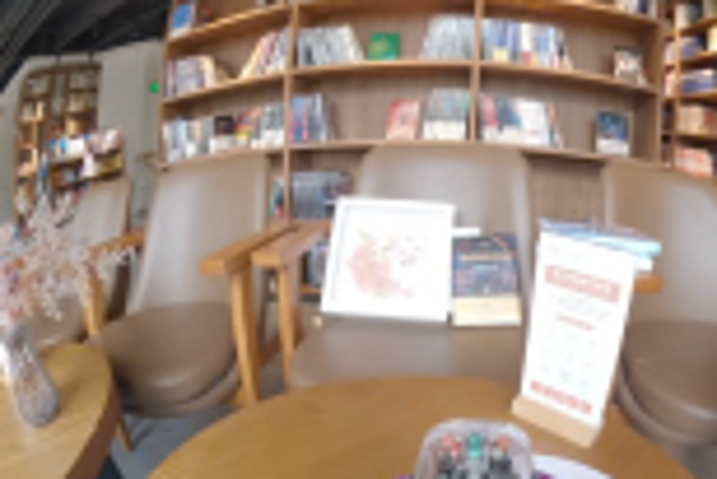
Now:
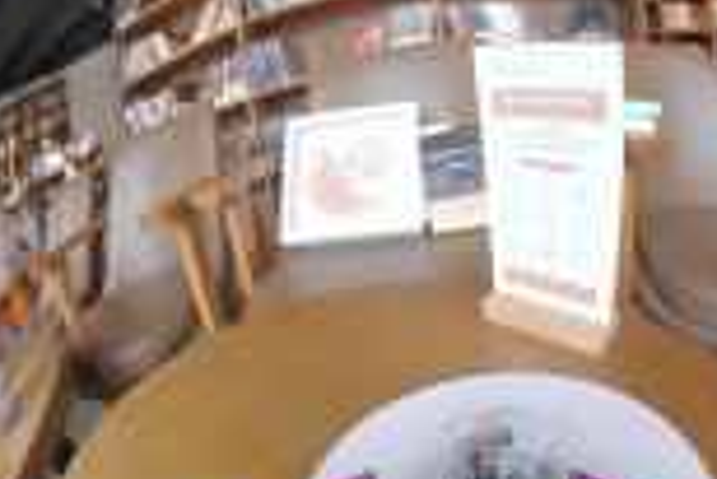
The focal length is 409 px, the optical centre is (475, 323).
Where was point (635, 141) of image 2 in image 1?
[635, 281]
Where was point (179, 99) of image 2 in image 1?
[217, 130]
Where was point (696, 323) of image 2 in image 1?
[663, 424]
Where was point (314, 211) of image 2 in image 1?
[352, 287]
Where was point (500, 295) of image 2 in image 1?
[525, 399]
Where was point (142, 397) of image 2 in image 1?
[226, 432]
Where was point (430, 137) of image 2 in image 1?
[461, 239]
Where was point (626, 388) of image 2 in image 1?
[602, 468]
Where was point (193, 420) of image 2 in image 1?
[287, 459]
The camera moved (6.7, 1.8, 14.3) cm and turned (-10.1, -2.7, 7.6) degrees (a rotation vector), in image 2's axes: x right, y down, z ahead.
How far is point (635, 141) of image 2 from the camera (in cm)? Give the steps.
Same point in image 1: (635, 281)
Lens distortion: too large to triangulate
Depth ≈ 49.0 cm
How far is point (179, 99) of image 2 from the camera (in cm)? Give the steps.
Same point in image 1: (217, 130)
Lens distortion: too large to triangulate
Depth ≈ 139.7 cm
